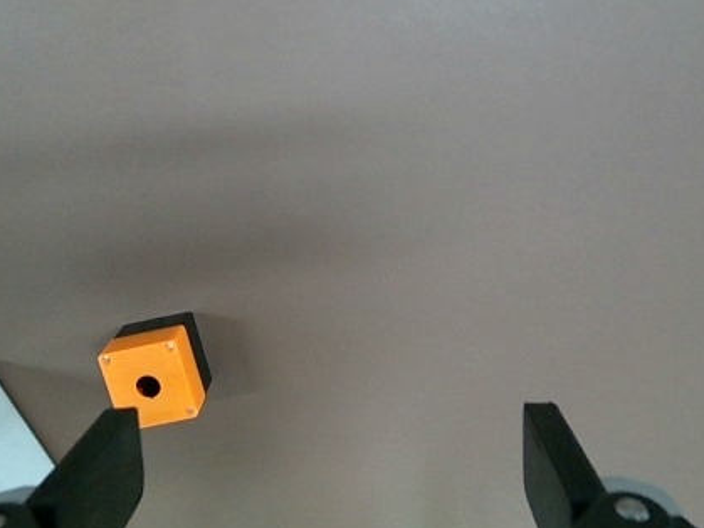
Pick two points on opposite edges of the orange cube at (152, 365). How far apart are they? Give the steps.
Real span ≈ 9.4 cm
Opposite edges: (142, 323), (167, 423)
Span in pixels = √((167 − 142)² + (423 − 323)²) = 103 px
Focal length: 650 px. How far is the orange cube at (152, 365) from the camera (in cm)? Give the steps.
Distance = focal length × real span ÷ span in pixels = 650 × 9.4 ÷ 103 = 59.3 cm
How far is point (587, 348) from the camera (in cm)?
64.9
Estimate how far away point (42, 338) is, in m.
0.630
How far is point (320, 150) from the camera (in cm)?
59.9
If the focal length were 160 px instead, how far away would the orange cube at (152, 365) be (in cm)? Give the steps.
Distance = focal length × real span ÷ span in pixels = 160 × 9.4 ÷ 103 = 14.6 cm
